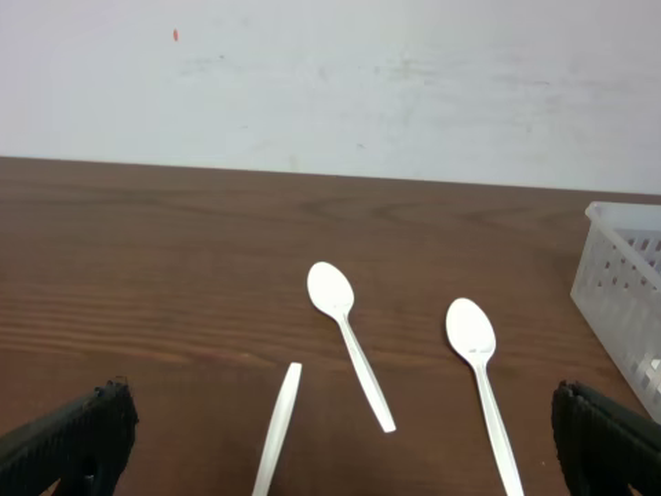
| the surface at 457,325 observed depth | 35.4 centimetres |
| the surface at 17,306 range from camera | 36.6 centimetres |
| distance camera to the surface at 92,452 | 8.2 centimetres |
